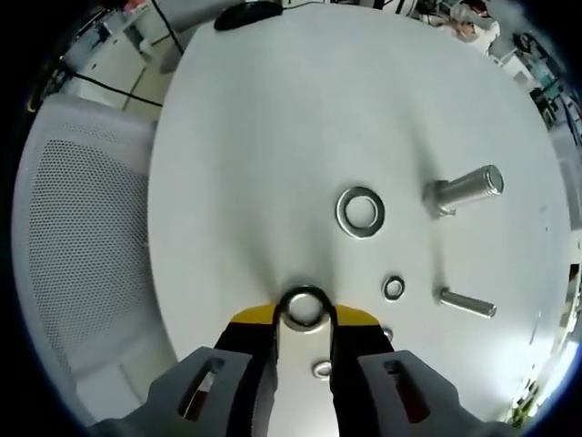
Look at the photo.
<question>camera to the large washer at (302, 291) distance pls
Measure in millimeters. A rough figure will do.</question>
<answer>122</answer>
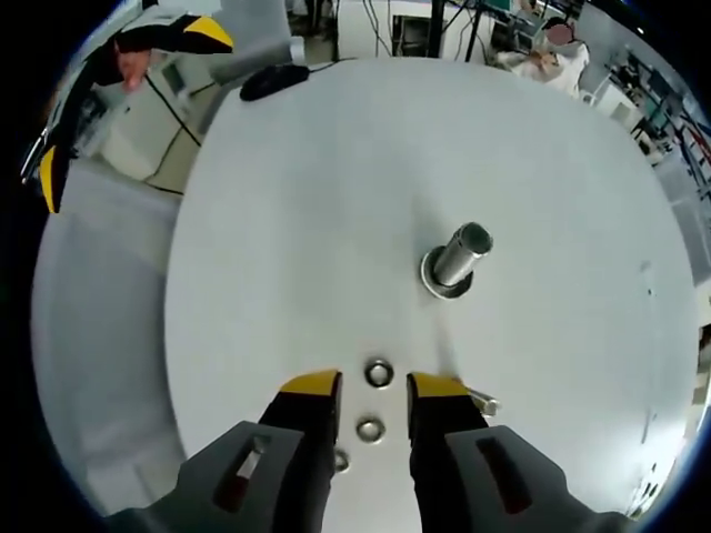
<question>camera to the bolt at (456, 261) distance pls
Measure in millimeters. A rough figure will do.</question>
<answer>113</answer>
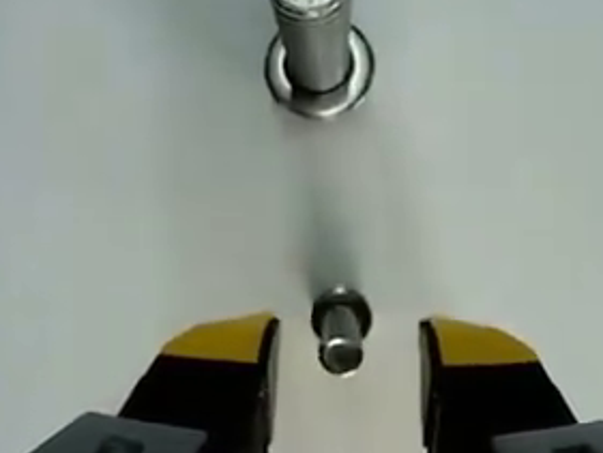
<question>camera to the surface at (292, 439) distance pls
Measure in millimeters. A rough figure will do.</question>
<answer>155</answer>
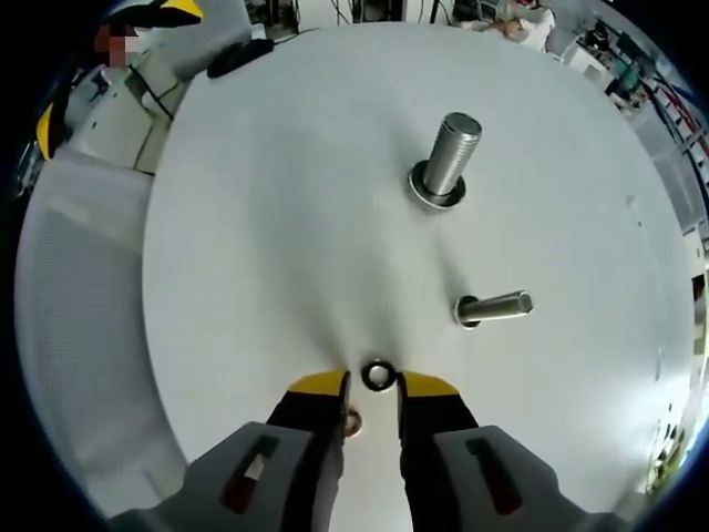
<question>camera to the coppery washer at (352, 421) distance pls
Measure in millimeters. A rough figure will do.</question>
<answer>117</answer>
